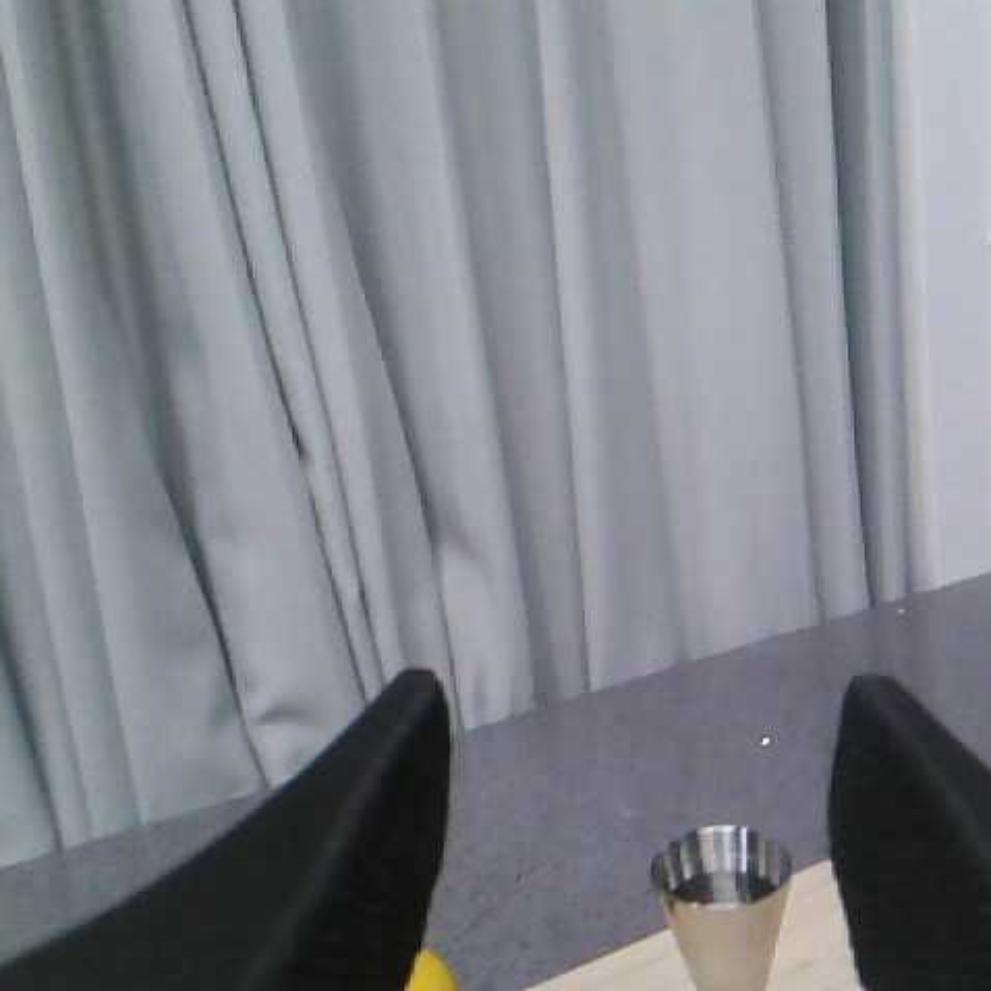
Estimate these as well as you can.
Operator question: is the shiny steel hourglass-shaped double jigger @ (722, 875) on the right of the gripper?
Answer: Yes
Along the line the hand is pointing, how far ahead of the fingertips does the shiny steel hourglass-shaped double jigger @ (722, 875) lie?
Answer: 174 mm
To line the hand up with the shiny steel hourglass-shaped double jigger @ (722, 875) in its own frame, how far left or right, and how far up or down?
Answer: 28 mm to the right, then 181 mm down
